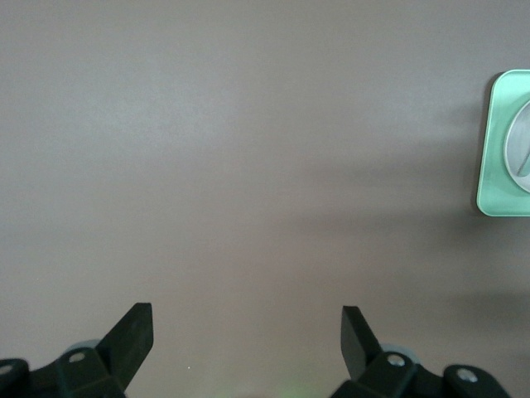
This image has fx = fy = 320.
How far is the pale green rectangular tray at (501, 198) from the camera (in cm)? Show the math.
True size ≈ 26.2 cm
Opposite edges: (503, 74), (503, 215)
Size in pixels = 215 − 74 = 141 px
Depth = focal length × true size / size in pixels = 320 × 26.2 / 141 = 59.5 cm
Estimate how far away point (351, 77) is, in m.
0.57
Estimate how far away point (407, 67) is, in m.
0.57
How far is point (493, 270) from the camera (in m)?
0.64
